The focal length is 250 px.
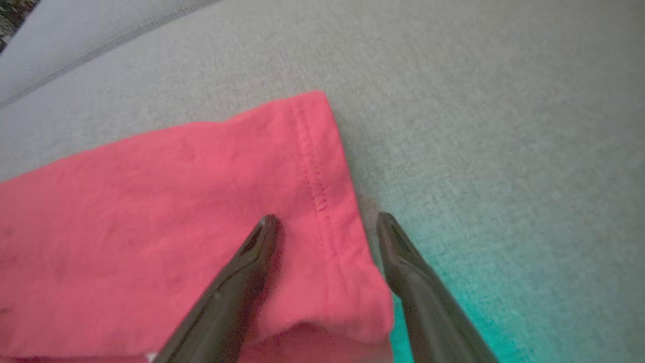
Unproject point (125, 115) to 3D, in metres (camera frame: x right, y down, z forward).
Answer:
(-0.136, -0.060, 0.167)

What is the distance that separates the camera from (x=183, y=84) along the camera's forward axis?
0.17 m

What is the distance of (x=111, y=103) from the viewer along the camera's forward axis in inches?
7.05

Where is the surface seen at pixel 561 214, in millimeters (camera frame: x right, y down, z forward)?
(92, 5, 93)

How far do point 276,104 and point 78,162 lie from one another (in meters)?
0.12

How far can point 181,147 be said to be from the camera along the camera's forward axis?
12.1 centimetres

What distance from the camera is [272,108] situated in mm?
118

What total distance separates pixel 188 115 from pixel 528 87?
0.621 ft

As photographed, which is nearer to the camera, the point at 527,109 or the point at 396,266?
the point at 396,266

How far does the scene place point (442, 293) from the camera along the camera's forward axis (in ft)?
0.23

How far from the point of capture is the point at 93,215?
119mm

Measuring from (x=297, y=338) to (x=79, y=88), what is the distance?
0.28 metres

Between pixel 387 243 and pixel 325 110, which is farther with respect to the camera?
pixel 325 110

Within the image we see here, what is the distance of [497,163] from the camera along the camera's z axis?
106 millimetres

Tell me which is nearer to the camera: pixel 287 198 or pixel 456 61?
pixel 287 198

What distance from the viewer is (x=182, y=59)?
19.1 cm

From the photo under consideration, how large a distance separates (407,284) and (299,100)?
3.63 inches

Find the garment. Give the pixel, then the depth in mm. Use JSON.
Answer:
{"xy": [151, 202], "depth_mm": 115}
